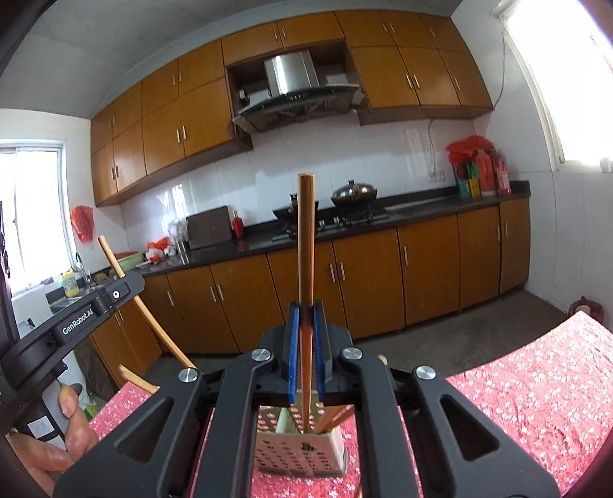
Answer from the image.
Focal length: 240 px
please estimate depth for pixel <353, 171>
No need to be exact.
Answer:
1.8 m.
Depth of pixel <463, 87> from the viewer? No need to be exact.
Answer:
1.2 m.
Find the distance between pixel <255, 120> and the camera. No need to be exact.
Answer:
1.5 m.
Report the depth value at pixel <368, 296>. No need to be exact.
Answer:
1.4 m.
Out of pixel <132, 172> and pixel <139, 233>, which one is the farther away?
Answer:
Pixel <139, 233>.
Could you estimate how far pixel <273, 142> is from the camera? No need to be exact.
Answer:
1.8 m.
